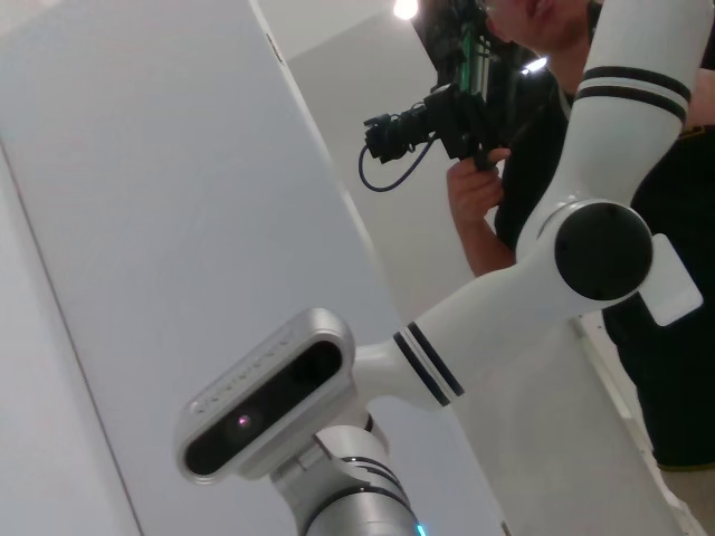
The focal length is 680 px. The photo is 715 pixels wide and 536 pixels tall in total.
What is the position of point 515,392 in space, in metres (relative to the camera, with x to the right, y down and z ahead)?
(0.382, 0.281, 1.577)

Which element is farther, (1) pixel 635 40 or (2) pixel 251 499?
(2) pixel 251 499

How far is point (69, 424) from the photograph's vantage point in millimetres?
741

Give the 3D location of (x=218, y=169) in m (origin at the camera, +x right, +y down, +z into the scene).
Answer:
(-0.161, -0.125, 0.835)

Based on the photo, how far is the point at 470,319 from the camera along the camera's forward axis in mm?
463

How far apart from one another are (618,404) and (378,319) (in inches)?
39.01

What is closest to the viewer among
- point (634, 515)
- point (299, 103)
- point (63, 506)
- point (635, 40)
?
point (635, 40)

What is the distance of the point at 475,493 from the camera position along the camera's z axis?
0.721m

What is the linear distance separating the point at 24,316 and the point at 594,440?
124.1cm

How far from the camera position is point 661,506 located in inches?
58.65

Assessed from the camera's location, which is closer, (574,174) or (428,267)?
(574,174)

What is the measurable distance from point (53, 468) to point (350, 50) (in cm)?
133.2

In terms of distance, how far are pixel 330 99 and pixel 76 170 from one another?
0.950m

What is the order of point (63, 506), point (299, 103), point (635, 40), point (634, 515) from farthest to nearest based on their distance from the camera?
1. point (634, 515)
2. point (299, 103)
3. point (63, 506)
4. point (635, 40)

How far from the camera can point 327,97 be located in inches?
67.88

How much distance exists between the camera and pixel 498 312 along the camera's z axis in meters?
0.459

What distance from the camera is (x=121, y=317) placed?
32.48 inches

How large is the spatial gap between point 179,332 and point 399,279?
2.641 feet

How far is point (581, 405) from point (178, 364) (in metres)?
1.065

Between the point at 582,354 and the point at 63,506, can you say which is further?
the point at 582,354

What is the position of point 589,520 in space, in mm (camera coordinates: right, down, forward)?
(526, 550, 1511)

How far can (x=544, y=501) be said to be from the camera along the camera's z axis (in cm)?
153.2

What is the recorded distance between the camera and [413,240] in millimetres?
1552
